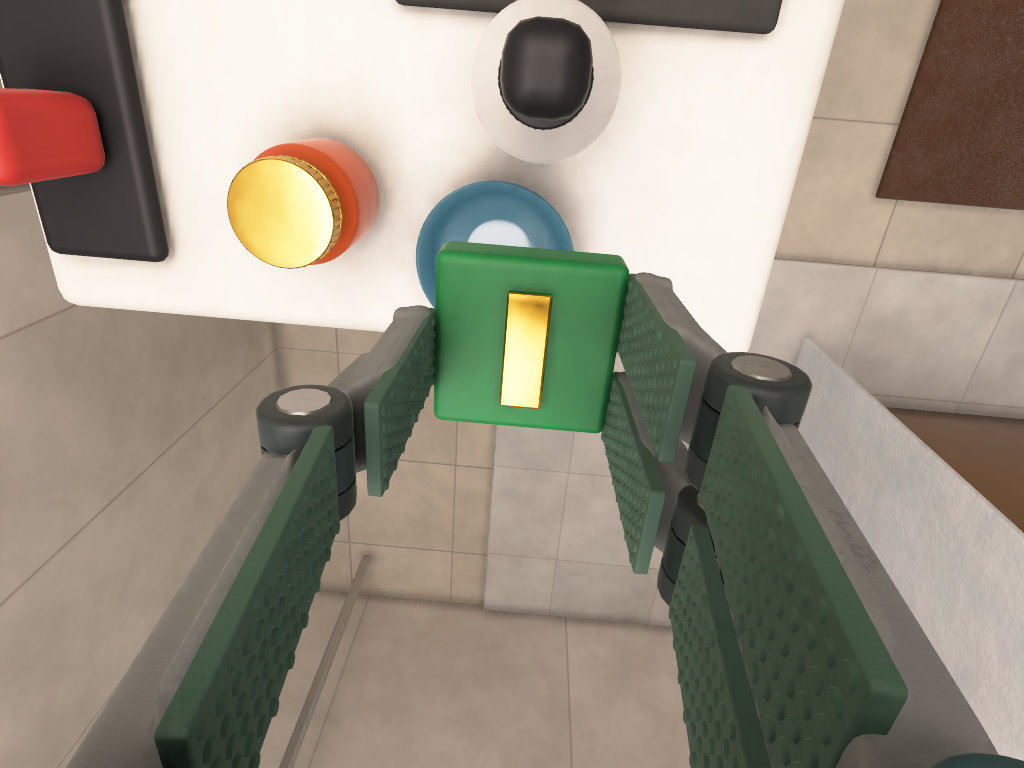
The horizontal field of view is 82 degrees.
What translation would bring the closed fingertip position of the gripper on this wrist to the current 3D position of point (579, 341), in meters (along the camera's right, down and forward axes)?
(0.018, -0.013, 0.012)

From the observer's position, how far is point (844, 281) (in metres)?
1.280

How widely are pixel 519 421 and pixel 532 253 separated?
2.25 inches

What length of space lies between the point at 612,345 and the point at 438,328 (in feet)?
0.185

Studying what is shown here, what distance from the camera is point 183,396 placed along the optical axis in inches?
41.45

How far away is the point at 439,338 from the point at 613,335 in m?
0.056

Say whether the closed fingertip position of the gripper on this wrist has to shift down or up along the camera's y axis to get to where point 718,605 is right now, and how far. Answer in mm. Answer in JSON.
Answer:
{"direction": "down", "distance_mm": 41}

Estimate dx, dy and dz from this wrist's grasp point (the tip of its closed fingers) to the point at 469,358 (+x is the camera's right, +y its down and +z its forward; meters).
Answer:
(-0.017, -0.008, 0.017)

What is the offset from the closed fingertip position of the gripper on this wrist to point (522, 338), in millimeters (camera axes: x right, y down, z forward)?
(0, -14, 9)

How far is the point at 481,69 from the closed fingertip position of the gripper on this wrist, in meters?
0.150

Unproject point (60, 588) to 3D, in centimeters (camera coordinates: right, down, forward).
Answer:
(-61.7, 28.0, 79.9)

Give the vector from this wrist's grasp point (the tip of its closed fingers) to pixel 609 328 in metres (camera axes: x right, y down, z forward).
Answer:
(0.028, -0.017, 0.010)

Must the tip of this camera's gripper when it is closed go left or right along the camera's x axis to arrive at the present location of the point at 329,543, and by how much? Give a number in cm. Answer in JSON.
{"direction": "left", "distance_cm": 4.2}

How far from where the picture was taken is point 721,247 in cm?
43.1

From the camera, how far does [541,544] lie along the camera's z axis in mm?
1646

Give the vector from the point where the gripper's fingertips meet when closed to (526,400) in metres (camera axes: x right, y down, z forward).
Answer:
(0.002, 0.006, 0.019)

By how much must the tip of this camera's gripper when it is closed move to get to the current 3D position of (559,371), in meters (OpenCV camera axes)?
(0.012, -0.004, 0.017)

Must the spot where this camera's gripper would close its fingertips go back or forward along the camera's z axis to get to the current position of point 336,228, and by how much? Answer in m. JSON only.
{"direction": "forward", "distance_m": 0.181}

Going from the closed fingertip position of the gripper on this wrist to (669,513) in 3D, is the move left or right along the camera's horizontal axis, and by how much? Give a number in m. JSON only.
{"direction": "right", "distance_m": 0.037}

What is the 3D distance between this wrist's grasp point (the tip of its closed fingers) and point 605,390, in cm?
3.4
